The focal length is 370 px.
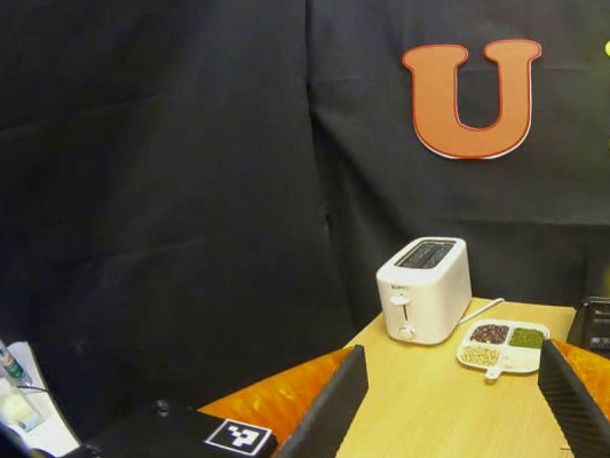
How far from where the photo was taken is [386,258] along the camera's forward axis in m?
0.940

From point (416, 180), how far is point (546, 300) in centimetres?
44.0

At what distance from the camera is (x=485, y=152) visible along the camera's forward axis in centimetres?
68.3

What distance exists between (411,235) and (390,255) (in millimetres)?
109

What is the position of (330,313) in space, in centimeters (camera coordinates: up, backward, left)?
(-26.1, -99.3, -5.7)

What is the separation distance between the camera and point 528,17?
53.7 cm

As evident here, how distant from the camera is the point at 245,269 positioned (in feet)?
2.778

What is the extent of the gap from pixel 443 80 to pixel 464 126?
0.130 metres

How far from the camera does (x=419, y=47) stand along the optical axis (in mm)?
715

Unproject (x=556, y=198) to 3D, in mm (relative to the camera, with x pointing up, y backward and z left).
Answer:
(65, -607, -502)

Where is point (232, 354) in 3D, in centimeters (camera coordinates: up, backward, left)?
(-34.1, -85.6, 20.4)

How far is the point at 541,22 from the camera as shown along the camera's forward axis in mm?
522

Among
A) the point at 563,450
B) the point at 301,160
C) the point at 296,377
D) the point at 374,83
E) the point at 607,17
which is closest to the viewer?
the point at 296,377

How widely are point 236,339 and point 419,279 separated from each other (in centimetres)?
51.3

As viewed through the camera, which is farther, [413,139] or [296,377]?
[413,139]

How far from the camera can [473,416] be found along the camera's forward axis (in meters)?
0.417

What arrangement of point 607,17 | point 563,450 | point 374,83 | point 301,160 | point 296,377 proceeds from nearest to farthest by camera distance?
1. point 296,377
2. point 563,450
3. point 607,17
4. point 374,83
5. point 301,160

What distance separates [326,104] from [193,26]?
0.401 m

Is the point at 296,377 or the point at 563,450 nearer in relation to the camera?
the point at 296,377

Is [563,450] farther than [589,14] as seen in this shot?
No

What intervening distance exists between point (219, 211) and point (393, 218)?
0.411 metres

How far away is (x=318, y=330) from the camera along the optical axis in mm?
983

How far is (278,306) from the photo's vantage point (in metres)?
0.907
